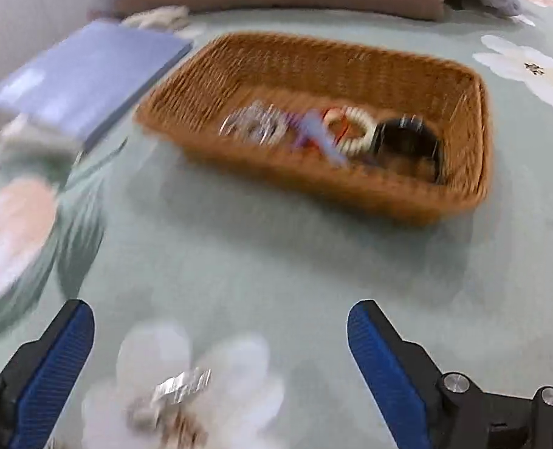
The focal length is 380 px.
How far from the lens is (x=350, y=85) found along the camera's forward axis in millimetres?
368

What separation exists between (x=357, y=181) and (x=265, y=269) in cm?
9.1

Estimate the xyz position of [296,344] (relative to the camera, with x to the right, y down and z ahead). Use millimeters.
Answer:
(14, 77, 234)

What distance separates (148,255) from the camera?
0.927 ft

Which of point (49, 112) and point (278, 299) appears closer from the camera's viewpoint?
point (278, 299)

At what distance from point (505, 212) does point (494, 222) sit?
18 mm

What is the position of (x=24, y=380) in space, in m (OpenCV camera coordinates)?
(-0.057, 0.038, 0.067)

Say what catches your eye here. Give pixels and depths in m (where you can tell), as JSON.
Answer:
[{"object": "purple book", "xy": [92, 83], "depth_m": 0.410}, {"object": "wicker basket", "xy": [323, 180]}, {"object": "pale blue clip", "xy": [317, 132], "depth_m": 0.299}]

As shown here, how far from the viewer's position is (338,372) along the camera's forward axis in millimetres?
220

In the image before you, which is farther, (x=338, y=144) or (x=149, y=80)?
(x=149, y=80)

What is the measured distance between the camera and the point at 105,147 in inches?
14.84

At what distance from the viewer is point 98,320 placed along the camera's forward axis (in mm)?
248

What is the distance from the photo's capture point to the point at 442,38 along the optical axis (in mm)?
502

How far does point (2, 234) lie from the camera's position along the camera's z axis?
0.306 m

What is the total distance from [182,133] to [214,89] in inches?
4.96

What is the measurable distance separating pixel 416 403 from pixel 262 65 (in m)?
0.390

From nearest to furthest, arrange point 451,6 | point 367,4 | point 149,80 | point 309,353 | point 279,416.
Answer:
point 279,416
point 309,353
point 149,80
point 367,4
point 451,6

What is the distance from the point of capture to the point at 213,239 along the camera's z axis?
0.950 feet
